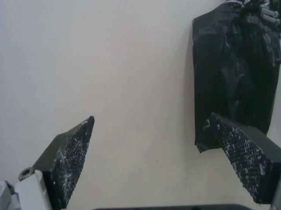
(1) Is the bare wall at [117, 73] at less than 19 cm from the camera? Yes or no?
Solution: no
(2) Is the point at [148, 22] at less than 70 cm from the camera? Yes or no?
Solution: yes
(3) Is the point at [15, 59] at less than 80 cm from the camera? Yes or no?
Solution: yes
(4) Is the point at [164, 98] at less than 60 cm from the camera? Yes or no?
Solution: yes
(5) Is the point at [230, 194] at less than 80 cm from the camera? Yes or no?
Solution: yes
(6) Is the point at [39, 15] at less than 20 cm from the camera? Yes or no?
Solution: no
